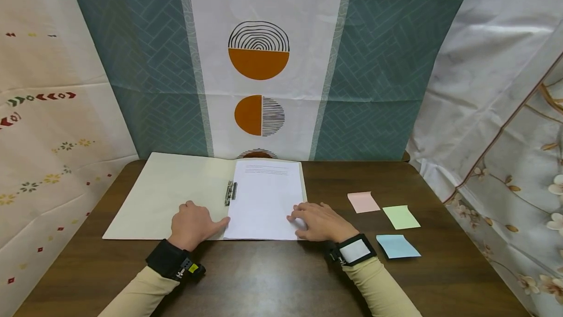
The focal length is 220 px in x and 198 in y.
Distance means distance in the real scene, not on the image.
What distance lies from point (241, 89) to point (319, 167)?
1.254 ft

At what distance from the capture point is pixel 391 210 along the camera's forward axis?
24.89 inches

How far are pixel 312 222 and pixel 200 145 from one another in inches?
17.97

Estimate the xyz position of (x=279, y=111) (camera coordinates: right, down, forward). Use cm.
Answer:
(-0.5, -15.9, 66.0)

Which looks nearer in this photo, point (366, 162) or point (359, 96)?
point (359, 96)

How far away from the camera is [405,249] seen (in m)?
0.52

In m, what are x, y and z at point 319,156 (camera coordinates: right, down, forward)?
(0.136, -0.007, 0.778)

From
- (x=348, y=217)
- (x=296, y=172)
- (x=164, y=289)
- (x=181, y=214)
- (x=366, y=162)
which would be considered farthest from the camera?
(x=366, y=162)

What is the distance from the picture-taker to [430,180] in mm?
722

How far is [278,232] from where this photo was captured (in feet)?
1.81

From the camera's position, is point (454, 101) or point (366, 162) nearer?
point (454, 101)

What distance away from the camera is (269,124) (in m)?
0.69

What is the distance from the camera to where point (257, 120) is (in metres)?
0.68

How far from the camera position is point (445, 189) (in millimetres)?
665

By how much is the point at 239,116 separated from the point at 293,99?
171 mm

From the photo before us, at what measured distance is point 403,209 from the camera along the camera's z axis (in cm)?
63.6

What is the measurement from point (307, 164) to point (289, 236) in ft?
1.02

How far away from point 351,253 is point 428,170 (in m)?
0.51

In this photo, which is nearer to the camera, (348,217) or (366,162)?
(348,217)

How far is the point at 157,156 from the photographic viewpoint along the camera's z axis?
71.7 cm

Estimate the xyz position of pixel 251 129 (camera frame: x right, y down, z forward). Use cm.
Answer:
(-9.6, -10.1, 69.4)

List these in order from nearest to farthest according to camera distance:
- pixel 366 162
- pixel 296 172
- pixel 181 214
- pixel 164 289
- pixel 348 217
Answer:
pixel 164 289, pixel 181 214, pixel 348 217, pixel 296 172, pixel 366 162

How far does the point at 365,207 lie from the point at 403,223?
4.10 inches
